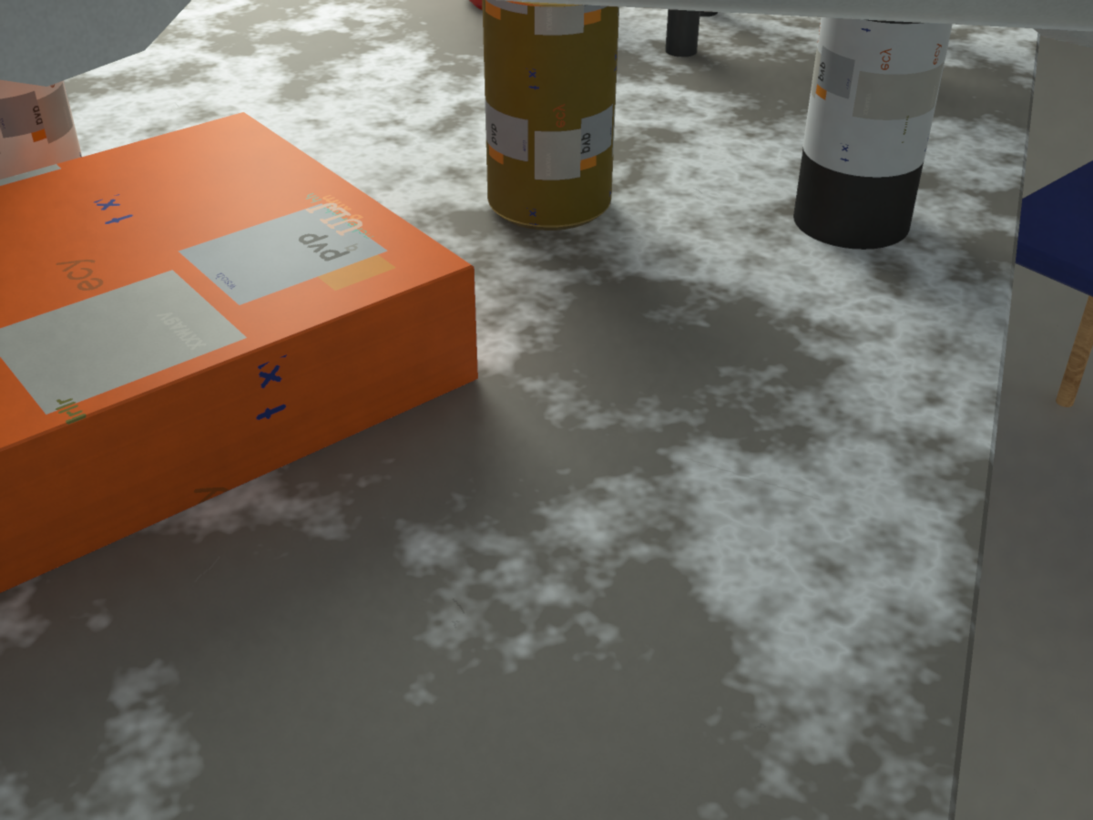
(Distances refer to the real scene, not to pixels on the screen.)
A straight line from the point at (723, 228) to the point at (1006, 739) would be 43 inches long.
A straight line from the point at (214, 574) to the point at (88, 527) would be 2 inches long.
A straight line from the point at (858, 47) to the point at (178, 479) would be 14 inches long.
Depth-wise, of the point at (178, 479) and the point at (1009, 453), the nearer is the point at (178, 479).
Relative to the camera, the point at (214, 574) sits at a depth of 17 inches.
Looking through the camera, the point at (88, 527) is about 17 inches away.
